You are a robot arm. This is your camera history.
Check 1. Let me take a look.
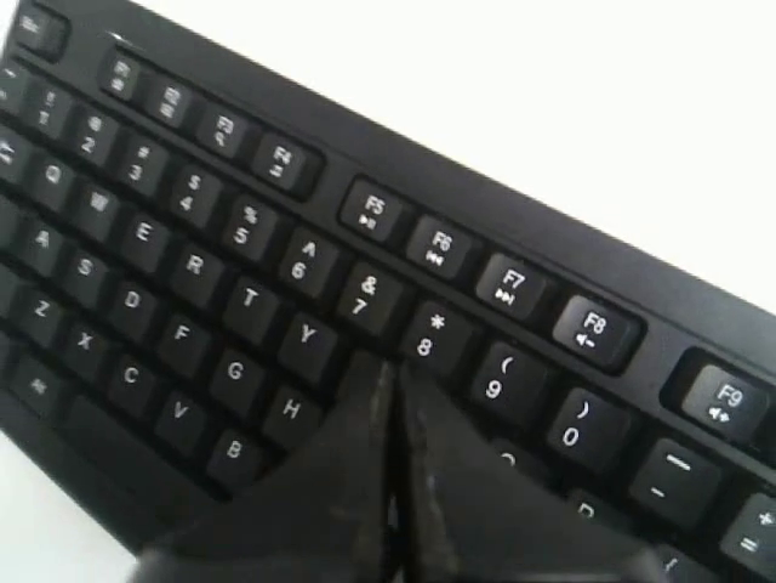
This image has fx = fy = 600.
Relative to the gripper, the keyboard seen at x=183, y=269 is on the left.
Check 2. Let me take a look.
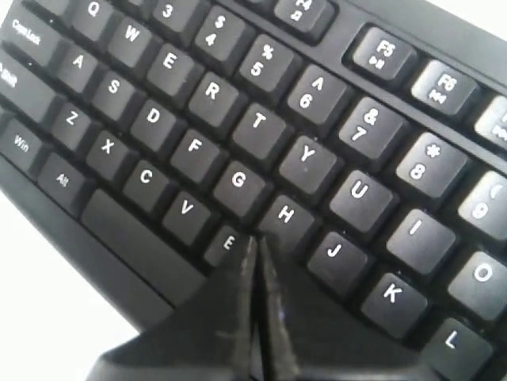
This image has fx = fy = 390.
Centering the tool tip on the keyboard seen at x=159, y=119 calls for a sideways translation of 0.034 m to the left.
